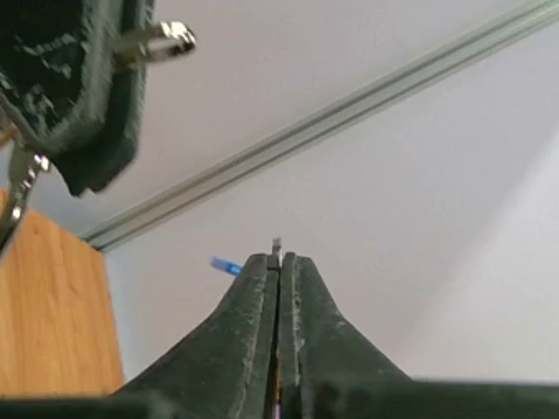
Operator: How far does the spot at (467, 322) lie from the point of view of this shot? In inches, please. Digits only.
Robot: 32.5
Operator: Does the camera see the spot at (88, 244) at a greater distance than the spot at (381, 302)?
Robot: yes
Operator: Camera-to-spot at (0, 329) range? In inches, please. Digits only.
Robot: 29.1
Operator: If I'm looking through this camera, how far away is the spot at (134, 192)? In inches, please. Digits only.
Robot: 40.3
